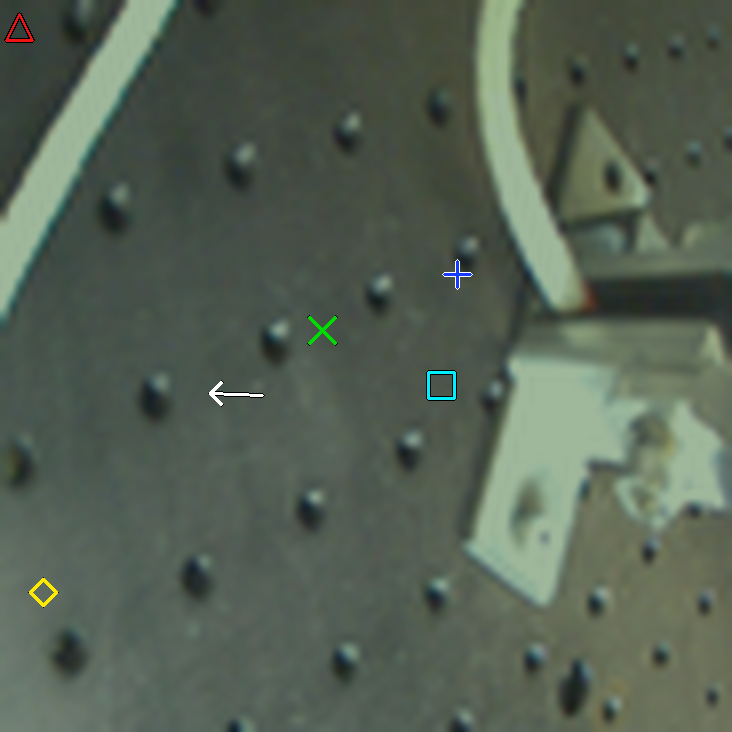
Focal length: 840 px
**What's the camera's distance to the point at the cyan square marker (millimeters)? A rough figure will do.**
Roughly 164 mm from the viewpoint.

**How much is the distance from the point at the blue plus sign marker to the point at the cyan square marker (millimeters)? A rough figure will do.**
Somewhere around 17 mm.

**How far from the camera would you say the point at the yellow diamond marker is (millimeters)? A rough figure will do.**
That's 118 mm.

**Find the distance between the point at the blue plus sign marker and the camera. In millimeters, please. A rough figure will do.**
It's roughly 167 mm from the lens.

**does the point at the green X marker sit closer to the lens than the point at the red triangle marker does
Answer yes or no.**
No

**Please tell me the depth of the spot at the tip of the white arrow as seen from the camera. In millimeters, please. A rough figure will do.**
It's about 135 mm away.

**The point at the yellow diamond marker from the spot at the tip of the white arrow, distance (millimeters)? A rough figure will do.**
roughly 36 mm

